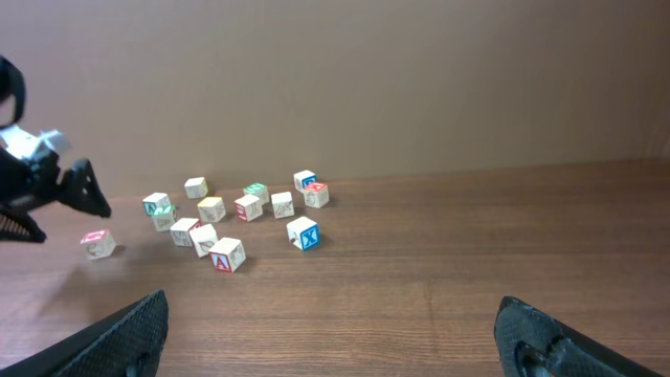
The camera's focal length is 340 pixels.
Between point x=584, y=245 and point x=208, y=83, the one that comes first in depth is point x=584, y=245.
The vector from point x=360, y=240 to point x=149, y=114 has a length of 18 inches.
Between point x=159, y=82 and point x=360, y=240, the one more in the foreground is point x=360, y=240.
